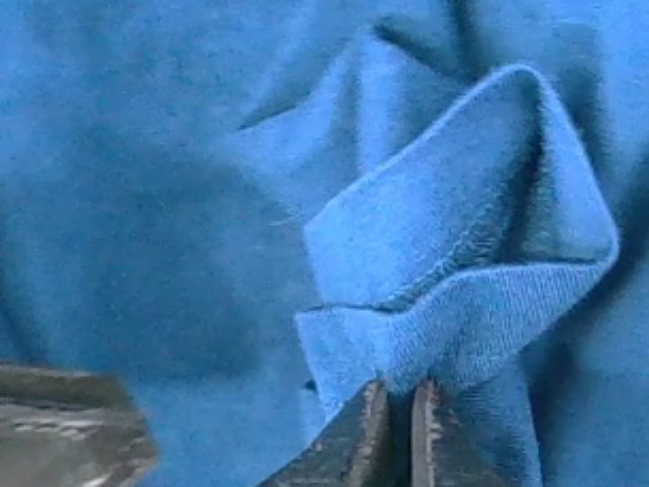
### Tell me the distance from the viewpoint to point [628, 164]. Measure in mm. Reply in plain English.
It's about 128 millimetres away.

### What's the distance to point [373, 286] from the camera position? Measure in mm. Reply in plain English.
141 millimetres.

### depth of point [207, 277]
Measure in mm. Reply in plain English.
The depth is 190 millimetres.

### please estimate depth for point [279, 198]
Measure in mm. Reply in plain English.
Point [279, 198] sits about 176 millimetres away.

